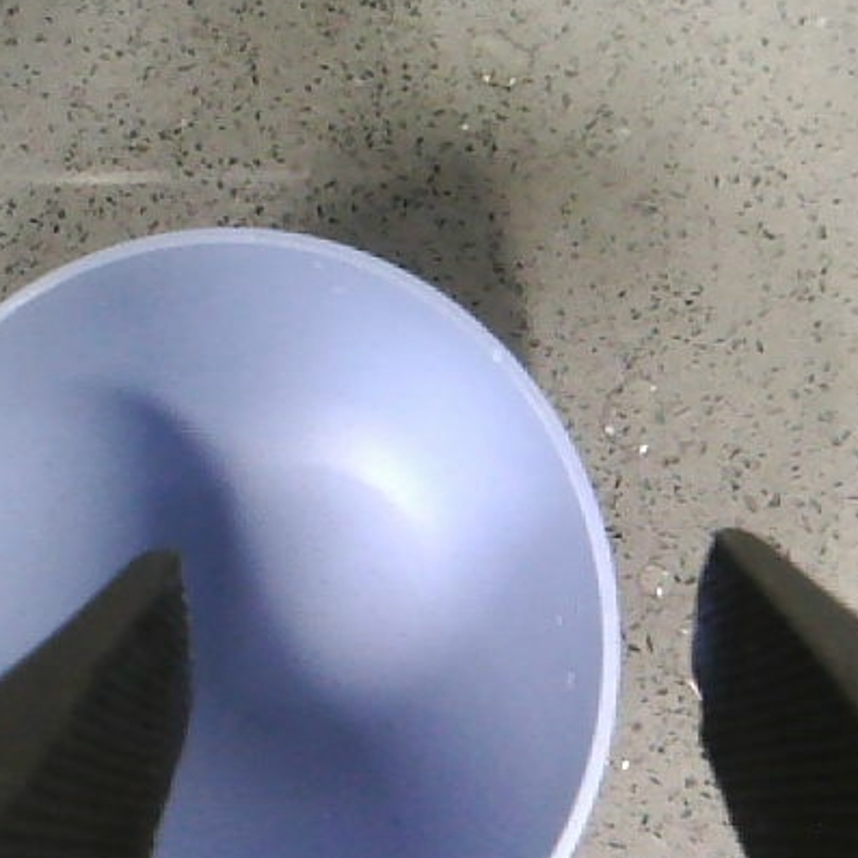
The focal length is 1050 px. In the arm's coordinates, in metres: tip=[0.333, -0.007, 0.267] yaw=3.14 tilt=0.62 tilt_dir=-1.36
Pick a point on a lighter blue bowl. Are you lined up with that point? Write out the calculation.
Lighter blue bowl: pixel (271, 407)
Where the gripper would land if lowered straight down: (528, 604)
Error right in the image ≈ -0.061 m
Error up in the image ≈ 0.047 m
Image right, in the arm's axes = (cos(yaw), sin(yaw)) = (cos(3.14), sin(3.14)) = (-1.000, 0.002)
Image up, in the arm's axes = (-sin(yaw), cos(yaw)) = (-0.002, -1.000)
Move = error right * image right + error up * image up = -0.061 * (-1.000, 0.002) + 0.047 * (-0.002, -1.000) = (0.061, -0.047) m
Target = tip + move = (0.333, -0.007) + (0.061, -0.047) = (0.394, -0.054) m
Length of the move = sqrt(0.061^2 + (-0.047)^2) = 0.077 m
Lined up (within 0.02 m)? 0.077 >= 0.02, so no
